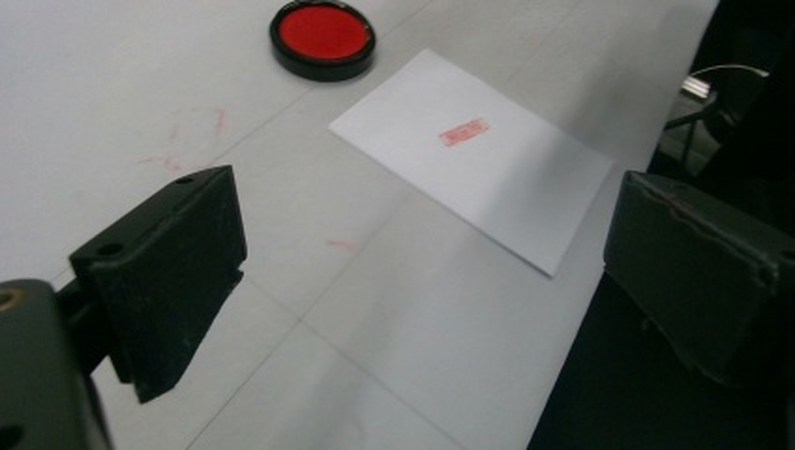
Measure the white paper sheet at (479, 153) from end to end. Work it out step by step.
Actual span ≈ 14.8 cm
Endpoints: (378, 88), (582, 219)
Span in pixels = √((582 - 378)² + (219 - 88)²) = 242 px
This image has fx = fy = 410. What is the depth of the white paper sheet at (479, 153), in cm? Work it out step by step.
Distance = focal length × actual span / span in pixels = 410 × 14.8 / 242 = 25.1 cm
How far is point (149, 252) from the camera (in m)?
0.062
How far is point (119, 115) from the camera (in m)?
0.219
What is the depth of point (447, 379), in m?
0.175
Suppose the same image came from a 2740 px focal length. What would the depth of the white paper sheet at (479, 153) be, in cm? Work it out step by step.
Distance = focal length × actual span / span in pixels = 2740 × 14.8 / 242 = 167.6 cm
